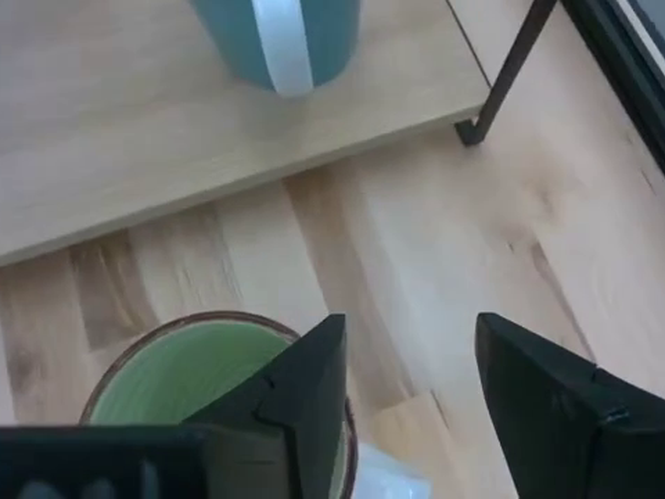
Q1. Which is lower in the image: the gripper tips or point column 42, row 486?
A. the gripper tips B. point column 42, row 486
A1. B

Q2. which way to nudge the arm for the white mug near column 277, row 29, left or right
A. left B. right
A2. A

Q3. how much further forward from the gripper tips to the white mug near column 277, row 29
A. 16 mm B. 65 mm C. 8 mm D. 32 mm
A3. B

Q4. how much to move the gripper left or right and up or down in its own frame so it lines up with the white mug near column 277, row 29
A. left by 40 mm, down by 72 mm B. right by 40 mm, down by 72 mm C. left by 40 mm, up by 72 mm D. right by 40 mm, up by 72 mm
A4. C

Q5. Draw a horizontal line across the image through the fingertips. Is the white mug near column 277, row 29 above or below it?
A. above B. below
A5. A

